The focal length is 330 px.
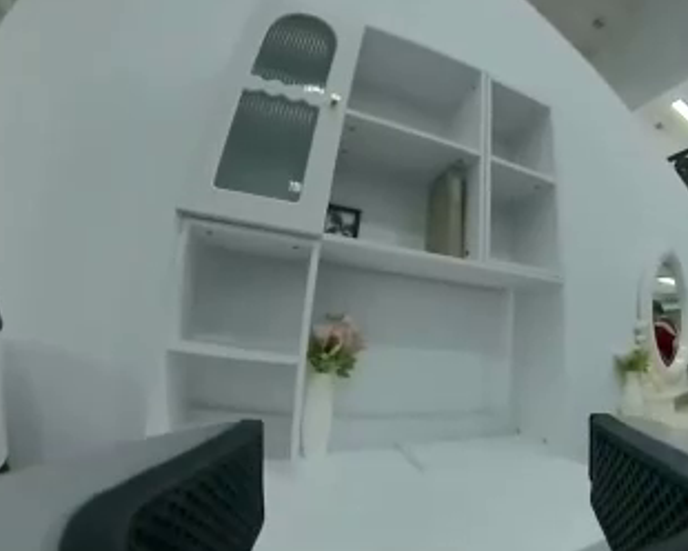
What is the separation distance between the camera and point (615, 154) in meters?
1.318

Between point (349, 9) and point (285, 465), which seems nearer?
point (285, 465)

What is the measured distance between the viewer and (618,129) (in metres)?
1.366

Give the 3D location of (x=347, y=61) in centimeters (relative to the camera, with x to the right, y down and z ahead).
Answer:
(-1.3, -54.3, 77.2)

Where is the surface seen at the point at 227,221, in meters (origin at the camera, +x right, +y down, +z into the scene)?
(-0.236, -0.107, 0.679)

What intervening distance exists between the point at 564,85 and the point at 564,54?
0.278 metres

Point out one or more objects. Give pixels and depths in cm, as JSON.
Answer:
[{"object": "shelves", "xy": [367, 258], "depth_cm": 83.2}]

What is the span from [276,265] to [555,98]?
4.833 ft

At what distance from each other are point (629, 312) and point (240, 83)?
5.611ft

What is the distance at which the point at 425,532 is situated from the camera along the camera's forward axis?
0.454 meters

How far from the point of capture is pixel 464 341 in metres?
1.007

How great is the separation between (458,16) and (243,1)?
92.0cm

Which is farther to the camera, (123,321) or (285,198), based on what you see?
(123,321)

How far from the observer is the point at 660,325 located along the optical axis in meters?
1.221

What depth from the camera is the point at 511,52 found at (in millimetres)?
1252

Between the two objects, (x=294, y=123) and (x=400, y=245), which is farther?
(x=400, y=245)

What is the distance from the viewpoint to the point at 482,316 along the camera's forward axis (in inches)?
40.53

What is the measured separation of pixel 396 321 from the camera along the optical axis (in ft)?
3.190
